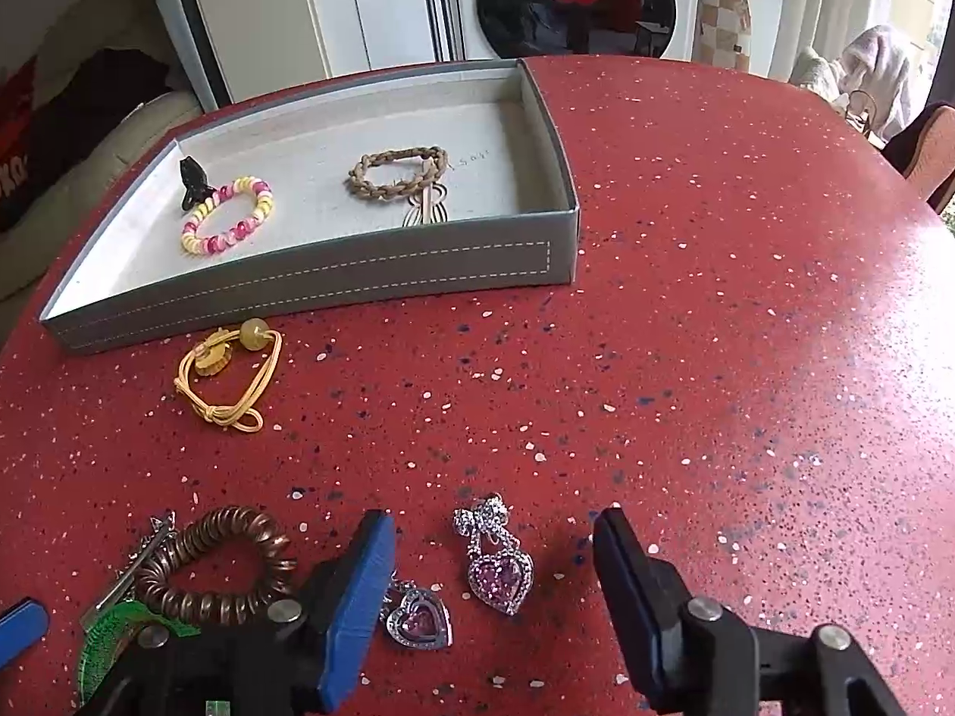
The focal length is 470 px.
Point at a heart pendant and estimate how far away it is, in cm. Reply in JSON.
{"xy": [502, 579], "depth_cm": 12.1}
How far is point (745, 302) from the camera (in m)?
0.176
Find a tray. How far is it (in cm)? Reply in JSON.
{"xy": [329, 247], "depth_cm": 15.9}
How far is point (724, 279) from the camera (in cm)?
18.3
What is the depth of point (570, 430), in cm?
15.1
